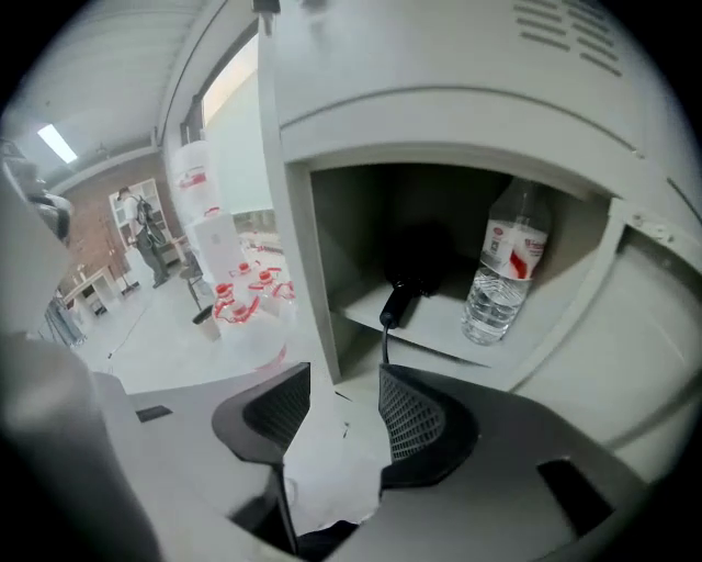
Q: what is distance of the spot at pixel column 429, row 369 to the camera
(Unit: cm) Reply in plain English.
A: 38.6 centimetres from the camera.
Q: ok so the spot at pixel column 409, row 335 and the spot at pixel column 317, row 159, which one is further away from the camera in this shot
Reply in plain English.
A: The spot at pixel column 409, row 335 is farther.
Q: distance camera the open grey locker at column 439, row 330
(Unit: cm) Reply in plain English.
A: It's about 23.3 centimetres away.
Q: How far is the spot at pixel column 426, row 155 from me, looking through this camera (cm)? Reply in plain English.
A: Around 8.3 centimetres.
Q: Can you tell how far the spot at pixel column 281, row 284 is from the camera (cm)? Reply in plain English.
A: Somewhere near 83.4 centimetres.
